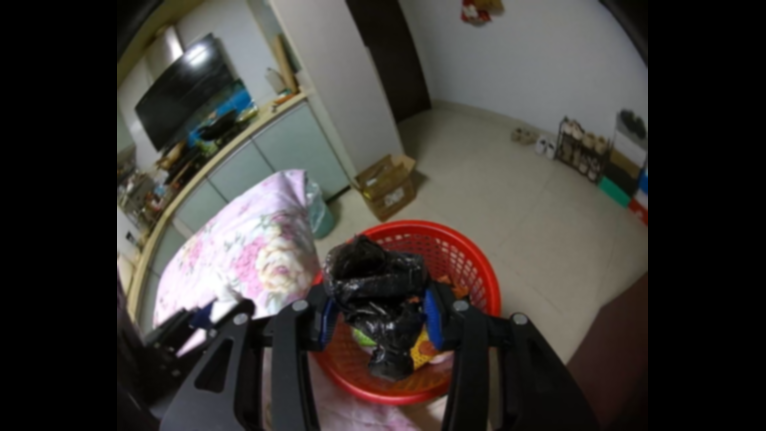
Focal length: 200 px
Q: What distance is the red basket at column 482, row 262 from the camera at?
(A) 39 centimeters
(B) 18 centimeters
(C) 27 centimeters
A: (B) 18 centimeters
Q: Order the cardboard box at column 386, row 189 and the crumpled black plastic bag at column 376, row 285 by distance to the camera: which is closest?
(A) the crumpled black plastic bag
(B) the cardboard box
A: (A) the crumpled black plastic bag
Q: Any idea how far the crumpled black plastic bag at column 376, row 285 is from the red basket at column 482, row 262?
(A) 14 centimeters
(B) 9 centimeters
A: (A) 14 centimeters
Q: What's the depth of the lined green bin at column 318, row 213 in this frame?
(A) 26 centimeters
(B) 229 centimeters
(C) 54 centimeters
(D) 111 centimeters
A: (D) 111 centimeters
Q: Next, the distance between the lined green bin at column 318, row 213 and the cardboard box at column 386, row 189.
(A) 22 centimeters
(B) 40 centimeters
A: (B) 40 centimeters
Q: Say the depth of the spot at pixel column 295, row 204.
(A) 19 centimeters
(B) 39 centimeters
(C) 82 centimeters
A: (B) 39 centimeters
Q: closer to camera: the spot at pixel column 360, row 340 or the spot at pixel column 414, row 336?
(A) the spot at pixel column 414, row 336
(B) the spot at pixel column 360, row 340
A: (A) the spot at pixel column 414, row 336
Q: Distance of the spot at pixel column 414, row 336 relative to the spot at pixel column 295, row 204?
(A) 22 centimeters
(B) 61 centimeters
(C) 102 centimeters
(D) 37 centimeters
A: (D) 37 centimeters
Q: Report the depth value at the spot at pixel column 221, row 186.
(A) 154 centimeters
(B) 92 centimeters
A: (B) 92 centimeters
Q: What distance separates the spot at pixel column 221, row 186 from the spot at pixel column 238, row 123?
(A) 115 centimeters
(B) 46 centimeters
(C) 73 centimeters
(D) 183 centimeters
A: (B) 46 centimeters
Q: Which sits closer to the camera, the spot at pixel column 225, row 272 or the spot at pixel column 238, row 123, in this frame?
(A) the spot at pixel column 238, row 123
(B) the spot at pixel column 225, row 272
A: (B) the spot at pixel column 225, row 272
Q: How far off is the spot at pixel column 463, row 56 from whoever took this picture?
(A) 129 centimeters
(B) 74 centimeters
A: (A) 129 centimeters
